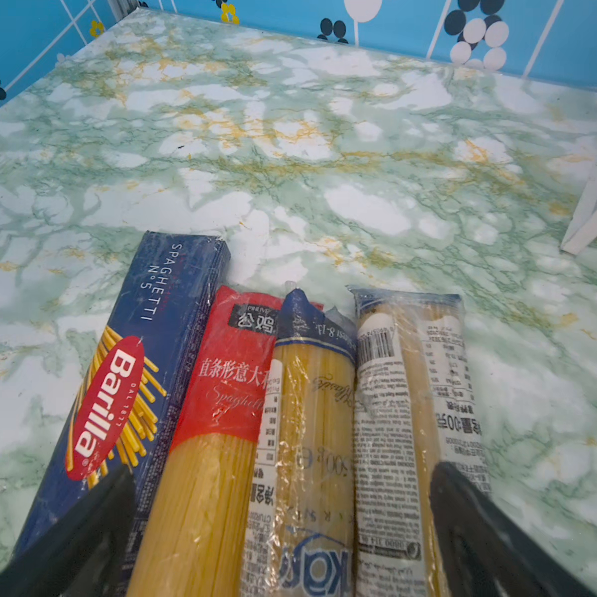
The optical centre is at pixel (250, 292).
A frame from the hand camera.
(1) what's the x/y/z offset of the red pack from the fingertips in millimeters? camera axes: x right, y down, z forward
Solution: [-33, 7, 115]
